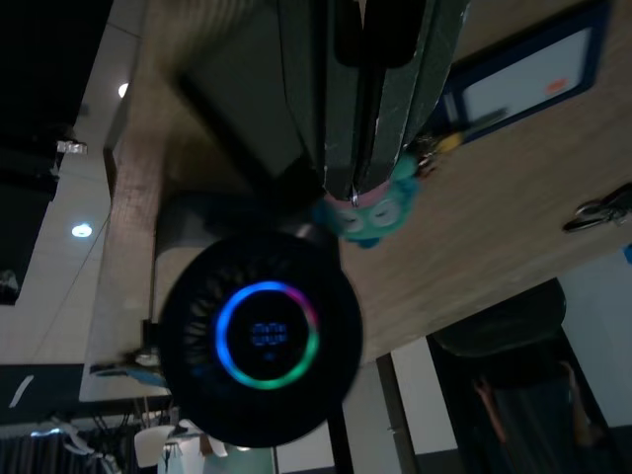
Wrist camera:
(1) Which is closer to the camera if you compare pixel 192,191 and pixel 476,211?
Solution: Pixel 192,191 is in front.
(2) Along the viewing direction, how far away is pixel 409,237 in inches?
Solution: 15.9 in from the camera.
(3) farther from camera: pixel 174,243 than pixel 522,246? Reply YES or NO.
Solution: NO.
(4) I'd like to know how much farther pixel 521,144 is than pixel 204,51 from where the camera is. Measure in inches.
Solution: It's 4.5 in deeper.
